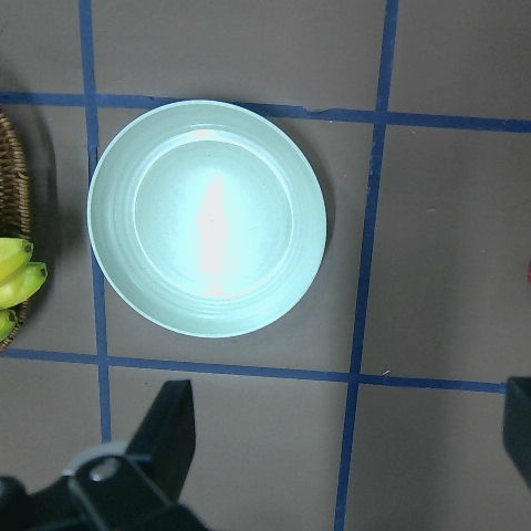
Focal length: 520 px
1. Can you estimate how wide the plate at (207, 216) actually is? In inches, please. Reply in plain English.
The estimated width of the plate at (207, 216) is 7.8in.
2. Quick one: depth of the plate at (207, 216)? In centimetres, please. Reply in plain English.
Along the camera's viewing axis, the plate at (207, 216) is 44.6cm out.
